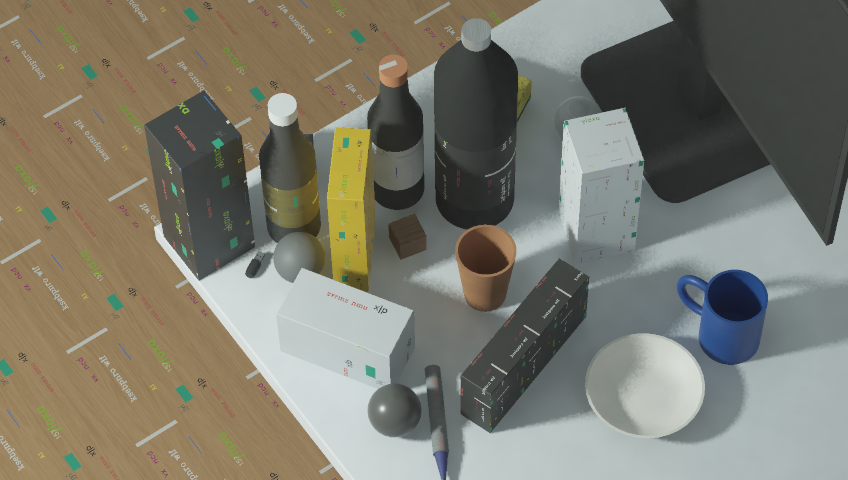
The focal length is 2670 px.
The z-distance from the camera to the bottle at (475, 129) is 2.78 meters.
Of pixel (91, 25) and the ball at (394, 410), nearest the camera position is the ball at (394, 410).
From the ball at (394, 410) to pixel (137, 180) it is 1.18 meters.
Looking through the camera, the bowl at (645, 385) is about 2.83 meters away.
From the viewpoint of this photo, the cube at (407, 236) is 2.90 meters away.
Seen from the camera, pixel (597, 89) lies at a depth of 3.03 meters.
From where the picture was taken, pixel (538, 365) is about 2.83 meters away.
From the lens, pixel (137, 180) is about 3.85 meters away.
